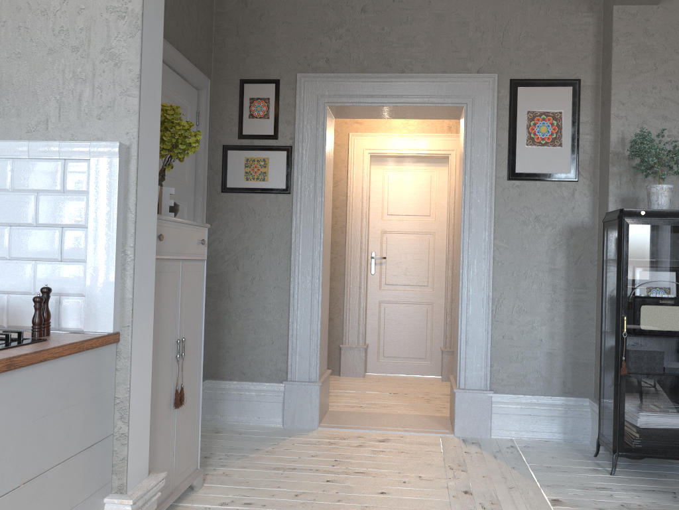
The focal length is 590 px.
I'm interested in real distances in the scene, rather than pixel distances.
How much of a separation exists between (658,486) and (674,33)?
267 centimetres

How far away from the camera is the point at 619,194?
365 centimetres

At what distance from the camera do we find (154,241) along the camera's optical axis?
2228 millimetres

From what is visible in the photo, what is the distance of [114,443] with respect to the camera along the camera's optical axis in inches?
81.2

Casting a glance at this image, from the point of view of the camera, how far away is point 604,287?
3.49 meters

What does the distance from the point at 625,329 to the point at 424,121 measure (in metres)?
3.19

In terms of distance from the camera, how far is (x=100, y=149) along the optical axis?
6.68 feet

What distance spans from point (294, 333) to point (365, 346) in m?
1.84

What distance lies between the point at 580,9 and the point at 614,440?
2719 mm

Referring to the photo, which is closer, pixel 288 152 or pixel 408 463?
pixel 408 463

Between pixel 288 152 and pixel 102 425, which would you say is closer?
pixel 102 425

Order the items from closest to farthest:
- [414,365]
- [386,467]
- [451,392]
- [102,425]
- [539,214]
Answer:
[102,425]
[386,467]
[539,214]
[451,392]
[414,365]

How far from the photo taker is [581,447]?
12.2 ft

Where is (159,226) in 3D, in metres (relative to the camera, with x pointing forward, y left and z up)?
(2.36, 0.82, 0.11)

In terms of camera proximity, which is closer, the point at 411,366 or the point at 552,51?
the point at 552,51

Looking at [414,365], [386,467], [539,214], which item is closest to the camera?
[386,467]

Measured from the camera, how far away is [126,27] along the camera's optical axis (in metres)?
2.08

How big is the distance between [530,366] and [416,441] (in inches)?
35.4

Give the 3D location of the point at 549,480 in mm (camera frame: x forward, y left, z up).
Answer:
(3110, -977, -1192)

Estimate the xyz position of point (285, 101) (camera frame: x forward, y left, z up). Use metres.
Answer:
(4.04, 0.55, 1.06)

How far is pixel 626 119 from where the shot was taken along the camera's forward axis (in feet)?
12.0

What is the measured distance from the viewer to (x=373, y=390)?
5.18 meters

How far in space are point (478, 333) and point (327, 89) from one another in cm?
193
